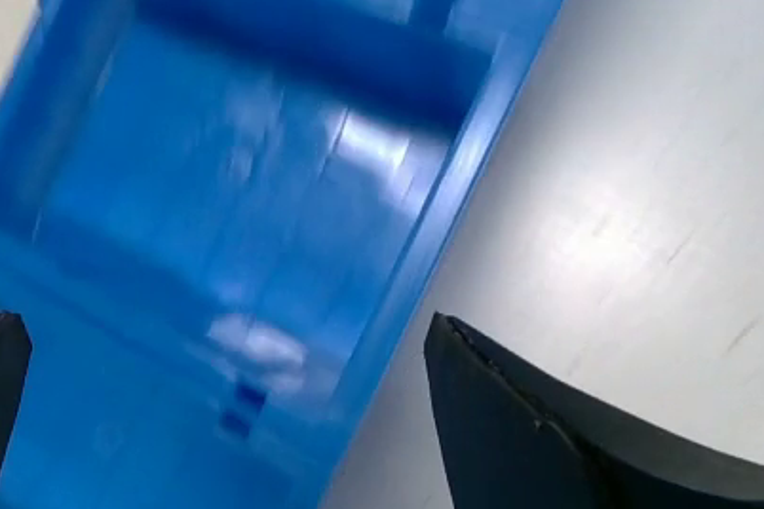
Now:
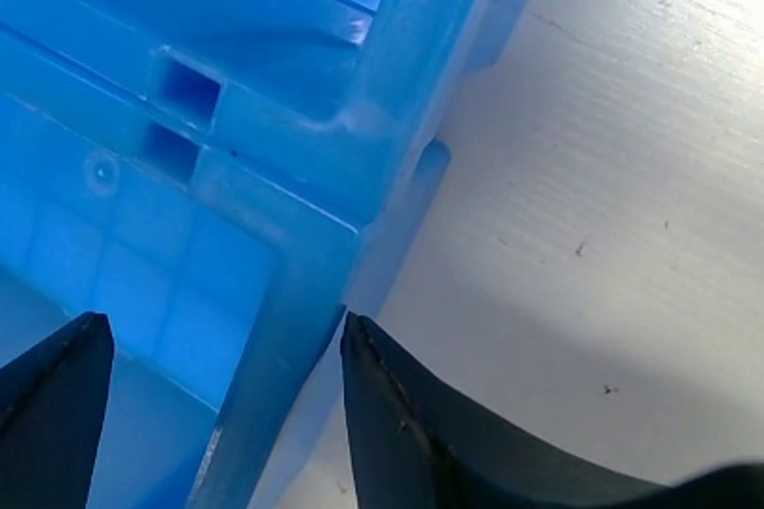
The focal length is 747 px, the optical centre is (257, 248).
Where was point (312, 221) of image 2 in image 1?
[308, 463]
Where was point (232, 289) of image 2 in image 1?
out of view
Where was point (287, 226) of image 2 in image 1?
[295, 465]
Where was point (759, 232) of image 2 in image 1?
hidden
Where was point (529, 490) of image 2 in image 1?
on the gripper
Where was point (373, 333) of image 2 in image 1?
on the gripper
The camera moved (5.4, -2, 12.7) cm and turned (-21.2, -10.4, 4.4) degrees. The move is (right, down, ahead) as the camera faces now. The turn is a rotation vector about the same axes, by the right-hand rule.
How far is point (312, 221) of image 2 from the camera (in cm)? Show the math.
Match in image 1: (308, 463)
Lens distortion: small
With the camera's turn undone = (308, 463) rotated by (21.2, 10.4, -4.4) degrees = (450, 173)
Shift in x = 450 − 312 = 138 px
Pixels from centre = 450 − 257 = 193 px
Depth = (focal length × move right − pixels from centre × move ahead) ÷ shift = (747 × 5.4 − 193 × 12.7) ÷ 138 = (4033.8 − 2451.1) ÷ 138 = 1582.7 ÷ 138 = 11.5 cm
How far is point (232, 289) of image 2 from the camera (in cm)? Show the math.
Match in image 1: out of view, so can't triangulate
Depth by eye ≈ 25.8 cm
